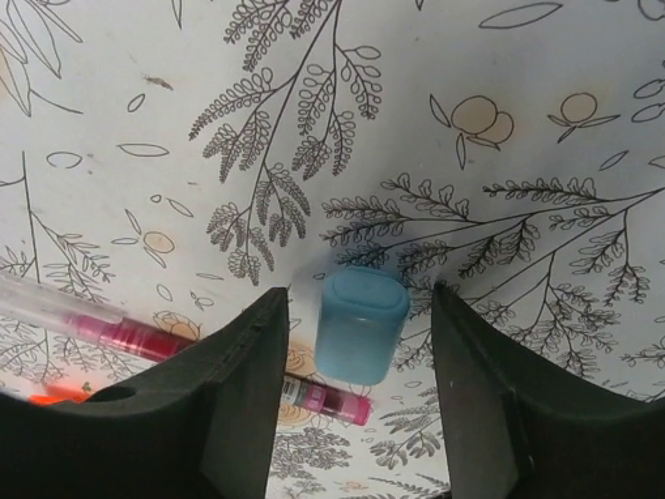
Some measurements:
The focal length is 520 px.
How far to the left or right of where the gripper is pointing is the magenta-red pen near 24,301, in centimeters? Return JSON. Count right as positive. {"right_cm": -11.4}
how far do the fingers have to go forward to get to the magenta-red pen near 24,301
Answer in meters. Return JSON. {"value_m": 0.012}
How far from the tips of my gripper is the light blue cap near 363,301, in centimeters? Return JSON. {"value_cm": 1.4}
